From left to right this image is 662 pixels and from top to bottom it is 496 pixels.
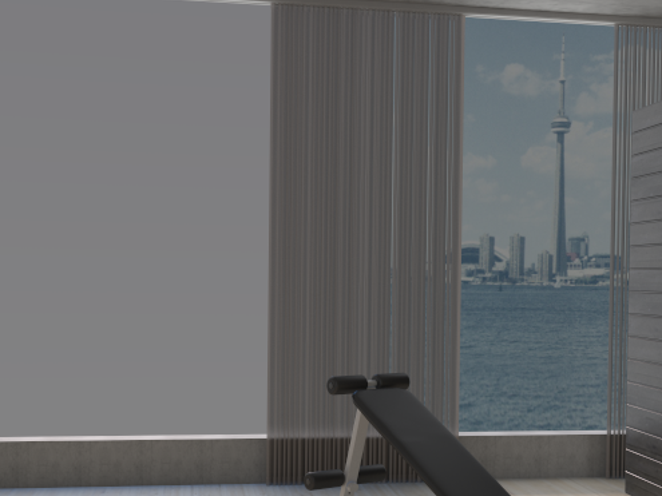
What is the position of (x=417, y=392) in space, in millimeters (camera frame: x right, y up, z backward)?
(508, -844, -6879)

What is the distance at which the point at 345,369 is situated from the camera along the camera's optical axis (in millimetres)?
6800

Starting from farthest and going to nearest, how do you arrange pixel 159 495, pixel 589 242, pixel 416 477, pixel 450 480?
pixel 589 242 > pixel 416 477 > pixel 159 495 > pixel 450 480

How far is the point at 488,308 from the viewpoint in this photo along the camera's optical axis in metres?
36.9

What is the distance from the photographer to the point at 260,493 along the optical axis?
255 inches

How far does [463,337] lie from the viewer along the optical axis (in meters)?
37.2

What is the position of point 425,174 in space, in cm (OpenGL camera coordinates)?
(55, 43, -691)

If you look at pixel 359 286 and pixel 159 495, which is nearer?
pixel 159 495

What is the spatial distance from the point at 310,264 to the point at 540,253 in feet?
99.1

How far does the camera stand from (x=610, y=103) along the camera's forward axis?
35.6m

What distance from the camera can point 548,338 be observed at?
36085mm

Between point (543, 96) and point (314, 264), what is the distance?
30691 millimetres

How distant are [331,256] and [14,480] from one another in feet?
7.05

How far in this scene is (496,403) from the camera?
36692mm

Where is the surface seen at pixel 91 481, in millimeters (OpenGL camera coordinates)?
(-1333, -1311, -6701)

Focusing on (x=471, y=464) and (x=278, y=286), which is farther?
(x=278, y=286)

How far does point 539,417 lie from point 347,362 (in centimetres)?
3036

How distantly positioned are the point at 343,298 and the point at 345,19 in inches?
62.7

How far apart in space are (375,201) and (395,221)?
16cm

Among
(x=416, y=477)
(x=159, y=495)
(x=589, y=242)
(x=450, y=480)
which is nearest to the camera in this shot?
(x=450, y=480)

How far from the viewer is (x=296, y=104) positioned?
6.84 meters

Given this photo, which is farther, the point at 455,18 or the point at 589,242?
the point at 589,242

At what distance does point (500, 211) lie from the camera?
3685 cm
